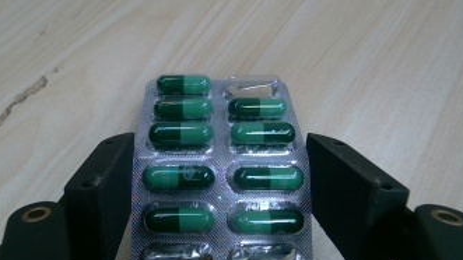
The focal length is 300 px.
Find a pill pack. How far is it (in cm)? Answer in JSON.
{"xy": [223, 248], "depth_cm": 8.0}
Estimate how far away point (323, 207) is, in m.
0.085
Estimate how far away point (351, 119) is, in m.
0.135
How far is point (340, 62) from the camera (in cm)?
14.7
